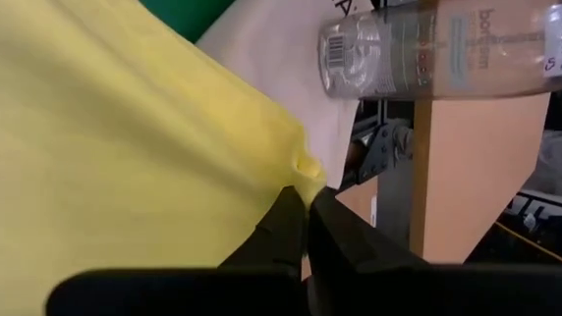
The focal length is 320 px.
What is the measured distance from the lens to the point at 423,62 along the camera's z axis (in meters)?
0.229

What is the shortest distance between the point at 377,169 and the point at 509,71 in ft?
0.649

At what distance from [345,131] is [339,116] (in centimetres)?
1.7

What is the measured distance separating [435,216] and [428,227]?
0.086 ft

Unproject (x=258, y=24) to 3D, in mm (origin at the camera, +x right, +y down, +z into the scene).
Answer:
(-16, -93, 219)

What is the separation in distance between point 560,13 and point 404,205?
0.391 m

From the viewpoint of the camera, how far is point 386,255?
0.062m

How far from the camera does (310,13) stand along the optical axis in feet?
0.850

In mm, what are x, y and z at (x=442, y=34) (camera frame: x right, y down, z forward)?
(109, -84, 216)

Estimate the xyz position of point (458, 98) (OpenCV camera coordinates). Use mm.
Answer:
(131, -44, 238)

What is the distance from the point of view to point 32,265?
6.69 inches

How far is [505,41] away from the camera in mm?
196

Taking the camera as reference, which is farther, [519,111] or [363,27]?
[519,111]

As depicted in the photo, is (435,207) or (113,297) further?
(435,207)

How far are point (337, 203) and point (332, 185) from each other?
224 mm

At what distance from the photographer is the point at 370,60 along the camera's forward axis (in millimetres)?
256

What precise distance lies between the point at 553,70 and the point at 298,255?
0.694 feet

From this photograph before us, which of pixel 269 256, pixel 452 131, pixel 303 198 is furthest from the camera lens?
pixel 452 131

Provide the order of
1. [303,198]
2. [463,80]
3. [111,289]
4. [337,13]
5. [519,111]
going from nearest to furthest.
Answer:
1. [111,289]
2. [303,198]
3. [463,80]
4. [337,13]
5. [519,111]

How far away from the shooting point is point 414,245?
575mm

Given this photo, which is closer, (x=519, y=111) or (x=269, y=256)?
(x=269, y=256)

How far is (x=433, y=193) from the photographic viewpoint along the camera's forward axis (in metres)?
0.543

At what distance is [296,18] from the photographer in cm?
24.6
